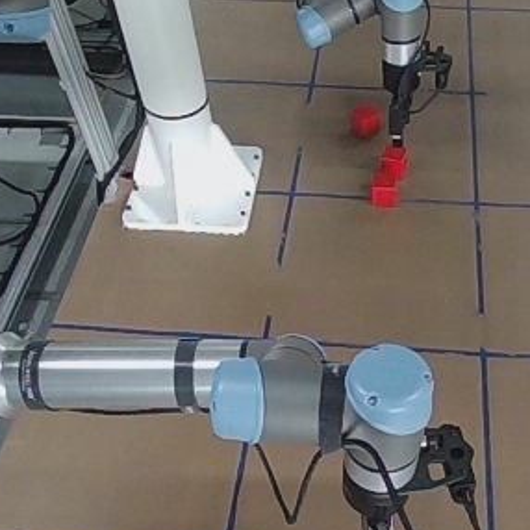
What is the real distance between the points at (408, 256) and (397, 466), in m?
0.803
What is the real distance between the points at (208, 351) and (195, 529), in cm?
42.8
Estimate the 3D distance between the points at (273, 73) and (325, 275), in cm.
70.4
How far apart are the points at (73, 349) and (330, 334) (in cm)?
59.3
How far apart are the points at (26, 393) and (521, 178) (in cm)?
115.4
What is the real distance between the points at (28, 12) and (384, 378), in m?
0.497
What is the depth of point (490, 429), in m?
1.150
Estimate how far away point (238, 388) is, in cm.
59.1
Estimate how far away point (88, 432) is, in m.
1.148
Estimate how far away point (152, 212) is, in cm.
142.6
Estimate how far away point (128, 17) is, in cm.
113.2
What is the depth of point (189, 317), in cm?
128.6
